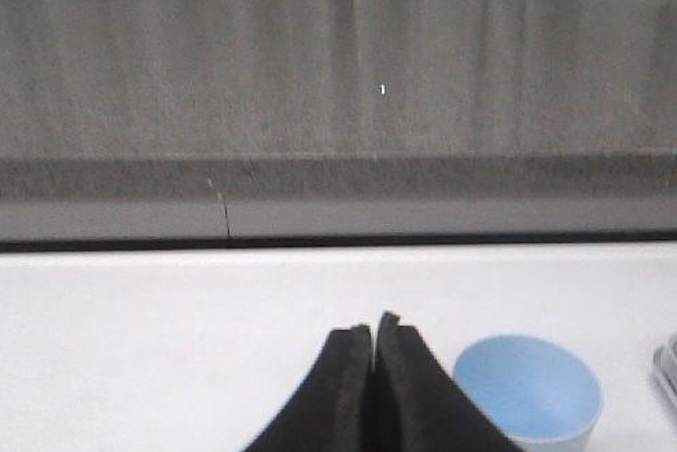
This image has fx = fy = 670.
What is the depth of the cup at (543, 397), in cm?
36.5
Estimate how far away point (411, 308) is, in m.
0.522
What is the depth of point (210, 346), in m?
0.483
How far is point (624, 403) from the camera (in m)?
0.441
